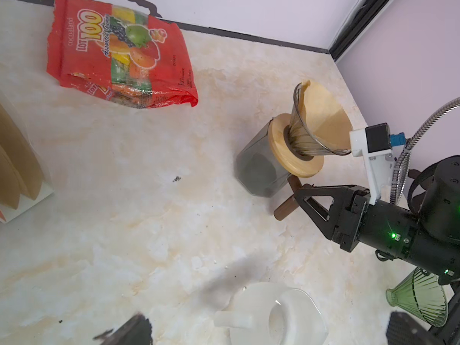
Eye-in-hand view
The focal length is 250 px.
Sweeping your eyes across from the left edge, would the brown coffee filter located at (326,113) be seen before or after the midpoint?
after

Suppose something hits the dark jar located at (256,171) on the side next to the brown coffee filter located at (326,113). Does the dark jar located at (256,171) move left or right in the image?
left

